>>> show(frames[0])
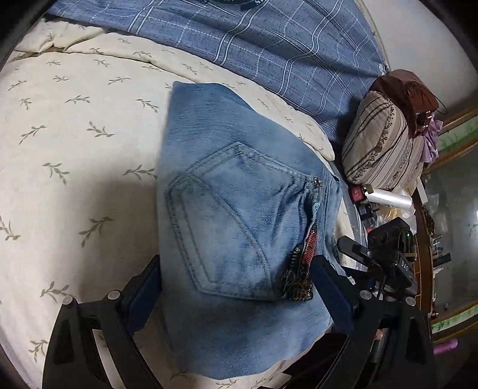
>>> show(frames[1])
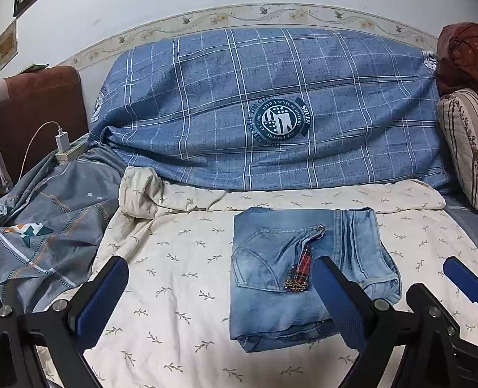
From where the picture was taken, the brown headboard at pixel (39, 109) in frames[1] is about 54.5 cm away.
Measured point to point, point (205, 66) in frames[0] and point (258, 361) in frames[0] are 34.8 cm apart.
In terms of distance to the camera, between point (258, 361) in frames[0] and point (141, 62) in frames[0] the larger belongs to point (141, 62) in frames[0].
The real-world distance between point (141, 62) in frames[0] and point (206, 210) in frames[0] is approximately 21.1 cm.
